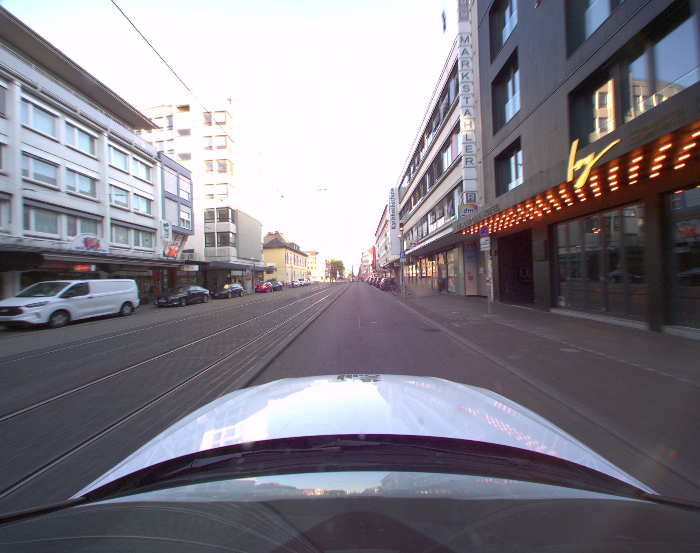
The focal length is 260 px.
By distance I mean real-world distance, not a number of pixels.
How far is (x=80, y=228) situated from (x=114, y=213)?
2566mm

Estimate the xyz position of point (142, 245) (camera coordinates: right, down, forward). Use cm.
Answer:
(-1681, -230, 2070)

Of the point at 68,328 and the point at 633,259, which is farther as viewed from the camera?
the point at 68,328

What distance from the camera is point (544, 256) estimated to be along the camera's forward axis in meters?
9.12

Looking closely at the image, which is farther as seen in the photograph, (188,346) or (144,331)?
(144,331)

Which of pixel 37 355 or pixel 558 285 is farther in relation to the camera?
pixel 558 285

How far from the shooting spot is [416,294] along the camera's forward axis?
20.3m

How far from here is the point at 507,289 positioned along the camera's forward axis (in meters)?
12.2

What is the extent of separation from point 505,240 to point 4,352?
1729 centimetres

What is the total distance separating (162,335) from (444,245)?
16448mm

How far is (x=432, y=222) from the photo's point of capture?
2192cm

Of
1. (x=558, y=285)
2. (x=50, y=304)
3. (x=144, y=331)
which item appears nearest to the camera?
(x=144, y=331)

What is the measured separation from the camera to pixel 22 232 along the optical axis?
1290cm

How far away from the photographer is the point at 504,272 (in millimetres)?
12198

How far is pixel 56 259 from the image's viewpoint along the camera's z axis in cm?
1309

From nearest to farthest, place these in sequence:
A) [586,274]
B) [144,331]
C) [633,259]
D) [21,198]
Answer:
[633,259], [586,274], [144,331], [21,198]

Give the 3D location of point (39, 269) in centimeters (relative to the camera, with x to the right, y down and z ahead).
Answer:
(-1647, -30, 1366)

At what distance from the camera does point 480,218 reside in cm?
1001

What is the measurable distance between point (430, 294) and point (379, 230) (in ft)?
196

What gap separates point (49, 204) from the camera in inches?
563

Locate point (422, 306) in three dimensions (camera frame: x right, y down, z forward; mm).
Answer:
(3462, 1578, 13479)

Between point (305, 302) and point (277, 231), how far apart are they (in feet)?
209

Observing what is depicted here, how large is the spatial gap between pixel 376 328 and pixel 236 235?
33839 mm
